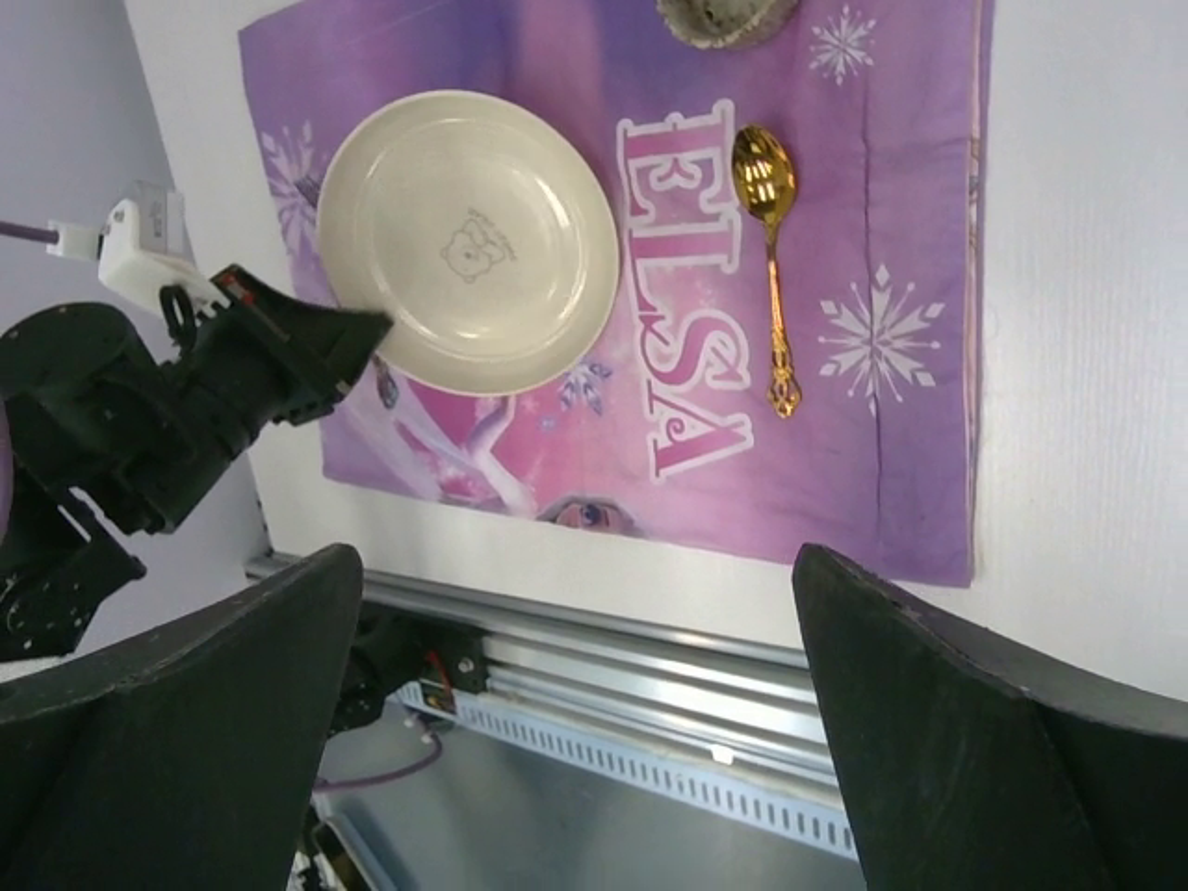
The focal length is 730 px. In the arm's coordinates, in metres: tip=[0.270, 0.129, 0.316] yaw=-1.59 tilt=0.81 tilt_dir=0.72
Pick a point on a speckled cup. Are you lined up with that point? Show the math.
Speckled cup: at (711, 36)
Spot straight below the gripper: (906, 350)
Error right in the picture: about -0.112 m
Error up in the picture: about 0.158 m
Picture right, in the arm's axes = (cos(yaw), sin(yaw)) = (cos(-1.59), sin(-1.59)) = (-0.019, -1.000)
Picture up, in the arm's axes = (-sin(yaw), cos(yaw)) = (1.000, -0.019)
Move = error right * picture right + error up * picture up = -0.112 * (-0.019, -1.000) + 0.158 * (1.000, -0.019) = (0.160, 0.109) m
Goal = tip + move = (0.270, 0.129) + (0.160, 0.109) = (0.430, 0.238) m
Length of the move = sqrt(0.160^2 + 0.109^2) = 0.194 m
Lined up (within 0.02 m)? 0.194 >= 0.02, so no
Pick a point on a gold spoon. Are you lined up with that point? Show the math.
Gold spoon: at (761, 166)
Spot straight below the gripper: (906, 350)
Error right in the picture: about -0.082 m
Error up in the picture: about 0.093 m
Picture right, in the arm's axes = (cos(yaw), sin(yaw)) = (cos(-1.59), sin(-1.59)) = (-0.019, -1.000)
Picture up, in the arm's axes = (-sin(yaw), cos(yaw)) = (1.000, -0.019)
Move = error right * picture right + error up * picture up = -0.082 * (-0.019, -1.000) + 0.093 * (1.000, -0.019) = (0.095, 0.080) m
Goal = tip + move = (0.270, 0.129) + (0.095, 0.080) = (0.365, 0.209) m
Length of the move = sqrt(0.095^2 + 0.080^2) = 0.124 m
Lined up (within 0.02 m)? 0.124 >= 0.02, so no
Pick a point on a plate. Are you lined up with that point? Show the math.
Plate: at (468, 223)
Spot straight below the gripper: (906, 350)
Error right in the picture: about -0.284 m
Error up in the picture: about 0.061 m
Picture right, in the arm's axes = (cos(yaw), sin(yaw)) = (cos(-1.59), sin(-1.59)) = (-0.019, -1.000)
Picture up, in the arm's axes = (-sin(yaw), cos(yaw)) = (1.000, -0.019)
Move = error right * picture right + error up * picture up = -0.284 * (-0.019, -1.000) + 0.061 * (1.000, -0.019) = (0.066, 0.283) m
Goal = tip + move = (0.270, 0.129) + (0.066, 0.283) = (0.336, 0.412) m
Length of the move = sqrt(0.066^2 + 0.283^2) = 0.291 m
Lined up (within 0.02 m)? 0.291 >= 0.02, so no
